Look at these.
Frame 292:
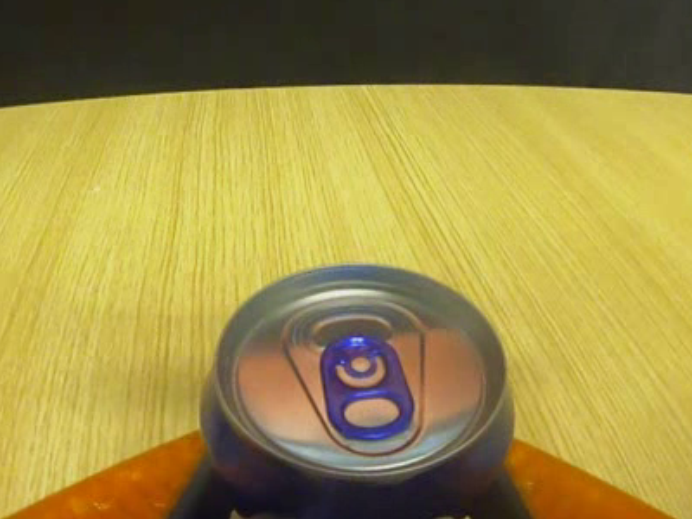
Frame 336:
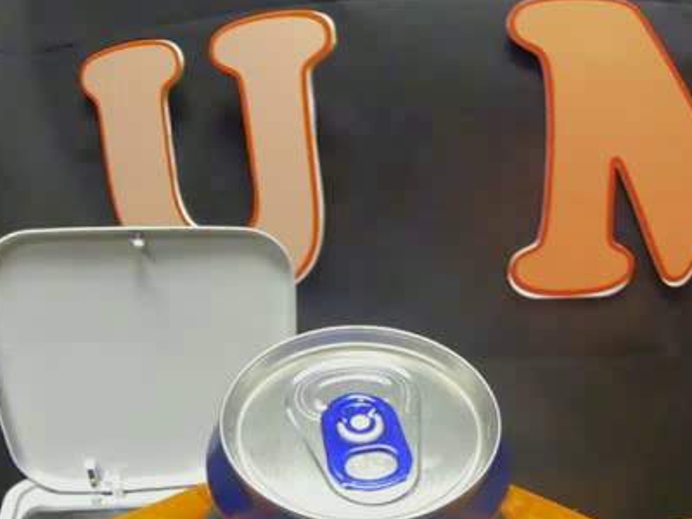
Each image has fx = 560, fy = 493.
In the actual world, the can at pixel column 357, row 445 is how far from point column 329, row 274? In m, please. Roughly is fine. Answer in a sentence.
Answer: Measured point to point, the can at pixel column 357, row 445 and point column 329, row 274 are 0.46m apart.
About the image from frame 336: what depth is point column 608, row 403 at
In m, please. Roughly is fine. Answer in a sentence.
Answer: The estimated depth of point column 608, row 403 from the camera is 0.52m.
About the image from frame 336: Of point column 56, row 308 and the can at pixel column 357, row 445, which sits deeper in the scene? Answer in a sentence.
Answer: From the camera's viewpoint, the farther of point column 56, row 308 and the can at pixel column 357, row 445 is point column 56, row 308.
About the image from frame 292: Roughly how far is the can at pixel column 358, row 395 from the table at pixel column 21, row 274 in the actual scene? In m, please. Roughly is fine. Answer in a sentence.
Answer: Taking depth into account, the can at pixel column 358, row 395 and the table at pixel column 21, row 274 are 0.26m apart.
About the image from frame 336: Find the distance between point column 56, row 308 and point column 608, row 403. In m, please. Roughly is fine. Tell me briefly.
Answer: Straight-line distance, point column 56, row 308 to point column 608, row 403: 0.52m.
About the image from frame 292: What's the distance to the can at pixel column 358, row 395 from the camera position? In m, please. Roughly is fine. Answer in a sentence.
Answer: The can at pixel column 358, row 395 has a depth from the camera of 0.10m.
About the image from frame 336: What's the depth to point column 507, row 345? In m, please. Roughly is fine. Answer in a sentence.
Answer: The distance between the lens and point column 507, row 345 is 0.53m.
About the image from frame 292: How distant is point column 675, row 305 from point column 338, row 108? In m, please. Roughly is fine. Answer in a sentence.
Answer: Measured point to point, point column 338, row 108 and point column 675, row 305 are 0.31m apart.
